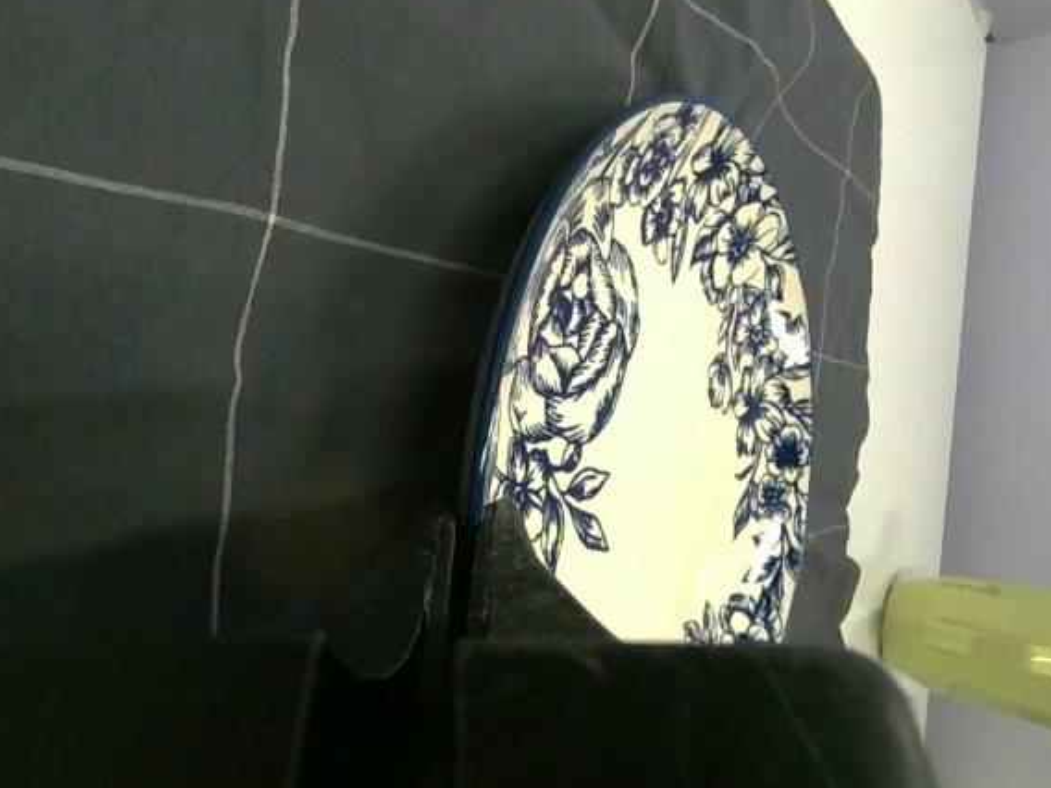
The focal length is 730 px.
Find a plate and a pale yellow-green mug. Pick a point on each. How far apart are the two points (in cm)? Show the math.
Plate: at (642, 404), depth ≈ 21.4 cm
Pale yellow-green mug: at (1005, 648), depth ≈ 42.5 cm
Gap in the image plane ≈ 29.2 cm
Depth gap = 42.5 − 21.4 = 21.1 cm
Distance = √(gap in the image plane² + depth gap²) = √(29.2² + 21.1²) = 36.0 cm
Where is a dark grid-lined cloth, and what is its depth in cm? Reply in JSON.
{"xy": [221, 213], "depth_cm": 11.7}
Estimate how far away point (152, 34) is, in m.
0.106
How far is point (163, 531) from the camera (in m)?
0.116
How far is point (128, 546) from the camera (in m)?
0.112
